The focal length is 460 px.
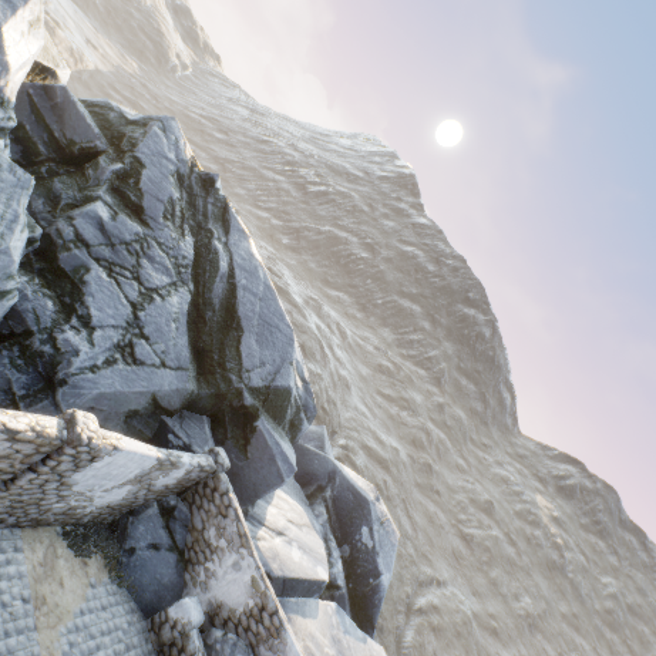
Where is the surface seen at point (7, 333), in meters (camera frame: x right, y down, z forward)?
(-7.91, 0.13, 10.66)

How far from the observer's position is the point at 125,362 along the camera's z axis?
12057 mm

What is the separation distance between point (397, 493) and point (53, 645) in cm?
3961

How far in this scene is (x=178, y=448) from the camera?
14.3 metres

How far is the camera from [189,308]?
15.6 metres

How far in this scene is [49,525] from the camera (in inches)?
405

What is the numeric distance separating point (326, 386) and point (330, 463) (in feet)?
64.3

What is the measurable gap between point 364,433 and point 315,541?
96.3 feet

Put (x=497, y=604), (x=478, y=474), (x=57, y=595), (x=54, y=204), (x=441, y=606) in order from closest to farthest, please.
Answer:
1. (x=57, y=595)
2. (x=54, y=204)
3. (x=441, y=606)
4. (x=497, y=604)
5. (x=478, y=474)

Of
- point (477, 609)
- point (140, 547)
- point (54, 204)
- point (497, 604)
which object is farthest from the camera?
point (497, 604)

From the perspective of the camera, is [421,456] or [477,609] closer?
[477,609]

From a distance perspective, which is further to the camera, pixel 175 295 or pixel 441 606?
pixel 441 606

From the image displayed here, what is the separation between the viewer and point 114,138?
16.3 metres

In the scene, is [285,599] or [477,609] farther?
[477,609]

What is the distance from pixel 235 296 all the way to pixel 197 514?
7.51m

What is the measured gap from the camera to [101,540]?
11767mm

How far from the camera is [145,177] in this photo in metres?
15.0

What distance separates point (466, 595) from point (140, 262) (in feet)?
154

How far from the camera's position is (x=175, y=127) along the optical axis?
17.0m

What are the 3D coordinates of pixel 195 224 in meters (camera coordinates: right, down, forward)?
(-5.09, -3.99, 16.81)

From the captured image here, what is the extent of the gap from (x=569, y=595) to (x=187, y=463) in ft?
251

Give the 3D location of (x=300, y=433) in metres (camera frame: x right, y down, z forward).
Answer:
(-1.32, 4.76, 21.10)

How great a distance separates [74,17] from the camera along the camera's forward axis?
73317 mm
